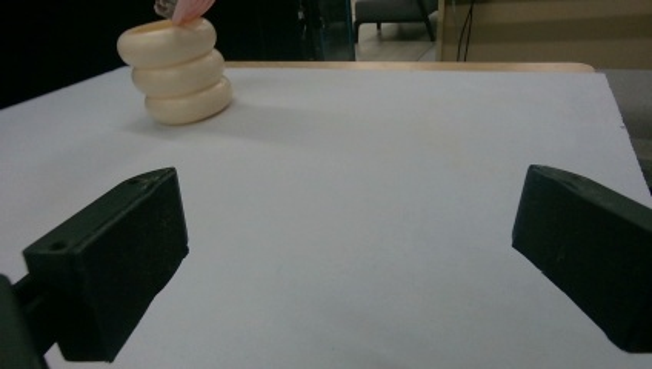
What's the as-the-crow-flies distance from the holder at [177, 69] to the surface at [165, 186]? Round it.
I get 31cm.
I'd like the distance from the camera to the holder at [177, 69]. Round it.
Depth: 35cm.
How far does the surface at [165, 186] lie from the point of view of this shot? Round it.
It's roughly 8cm from the lens.
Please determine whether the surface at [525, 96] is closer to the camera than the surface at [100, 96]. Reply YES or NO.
YES
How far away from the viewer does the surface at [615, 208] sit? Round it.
That's 7cm.
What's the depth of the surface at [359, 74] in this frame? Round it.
44cm from the camera.
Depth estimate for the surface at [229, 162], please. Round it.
The surface at [229, 162] sits about 30cm away.
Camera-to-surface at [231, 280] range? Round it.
Roughly 18cm from the viewpoint.
